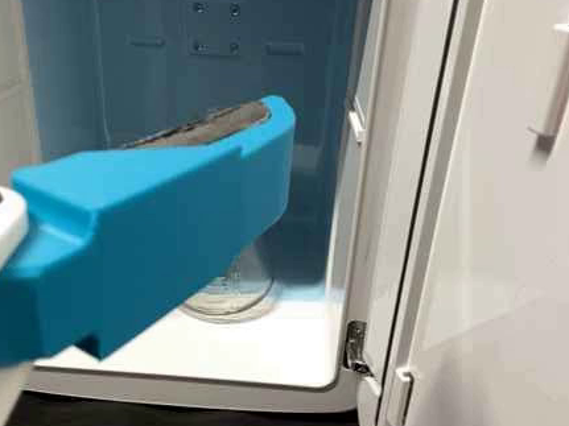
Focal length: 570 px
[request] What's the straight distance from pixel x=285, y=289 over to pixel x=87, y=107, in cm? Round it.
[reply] Approx. 22 centimetres
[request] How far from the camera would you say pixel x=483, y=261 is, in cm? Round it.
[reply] Approx. 23 centimetres
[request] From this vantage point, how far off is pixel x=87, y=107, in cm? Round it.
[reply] Approx. 46 centimetres
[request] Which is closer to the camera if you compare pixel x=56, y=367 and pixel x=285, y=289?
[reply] Pixel x=56, y=367
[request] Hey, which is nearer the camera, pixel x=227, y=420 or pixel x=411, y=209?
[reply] Pixel x=411, y=209
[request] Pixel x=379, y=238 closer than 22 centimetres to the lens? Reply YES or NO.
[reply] NO
